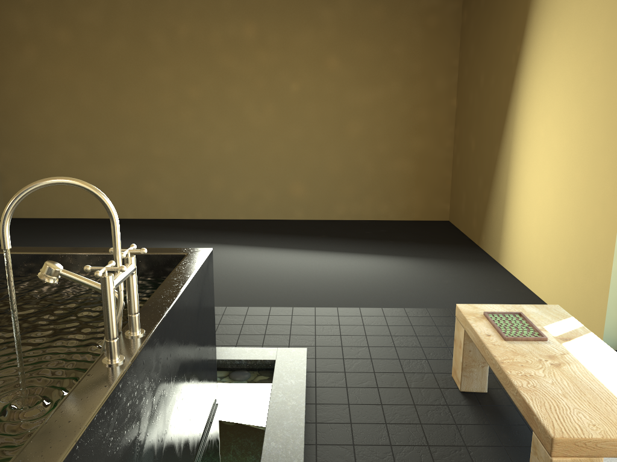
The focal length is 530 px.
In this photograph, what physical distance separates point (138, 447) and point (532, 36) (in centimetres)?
401

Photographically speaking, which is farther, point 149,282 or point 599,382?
point 149,282

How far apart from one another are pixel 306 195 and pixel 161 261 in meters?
4.29

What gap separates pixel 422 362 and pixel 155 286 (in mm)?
1533

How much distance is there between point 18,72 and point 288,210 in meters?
3.56

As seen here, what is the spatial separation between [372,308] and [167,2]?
4.41 m

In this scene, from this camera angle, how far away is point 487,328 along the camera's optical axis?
7.87 ft

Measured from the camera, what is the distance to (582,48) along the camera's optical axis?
3.34 meters

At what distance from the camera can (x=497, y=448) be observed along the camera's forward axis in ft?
7.21

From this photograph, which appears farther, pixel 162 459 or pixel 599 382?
pixel 599 382

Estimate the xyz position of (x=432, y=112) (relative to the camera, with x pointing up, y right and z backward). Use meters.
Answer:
(1.30, 1.47, -6.31)

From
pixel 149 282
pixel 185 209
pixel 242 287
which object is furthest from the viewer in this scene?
pixel 185 209

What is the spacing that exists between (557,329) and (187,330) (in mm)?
1617

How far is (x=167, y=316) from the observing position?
1.66 meters

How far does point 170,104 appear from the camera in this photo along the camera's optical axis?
20.7 feet

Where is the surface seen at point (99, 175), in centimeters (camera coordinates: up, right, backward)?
(58, -255, -650)

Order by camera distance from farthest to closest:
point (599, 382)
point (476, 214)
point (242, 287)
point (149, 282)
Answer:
point (476, 214)
point (242, 287)
point (149, 282)
point (599, 382)

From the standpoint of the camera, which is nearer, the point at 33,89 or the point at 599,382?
the point at 599,382

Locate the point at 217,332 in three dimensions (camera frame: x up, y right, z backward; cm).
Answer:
(-68, -56, -331)

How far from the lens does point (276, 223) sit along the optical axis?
6386 millimetres

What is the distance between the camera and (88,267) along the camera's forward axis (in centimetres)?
128

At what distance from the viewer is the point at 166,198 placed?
6.56 metres

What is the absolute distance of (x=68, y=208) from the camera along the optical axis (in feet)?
21.6
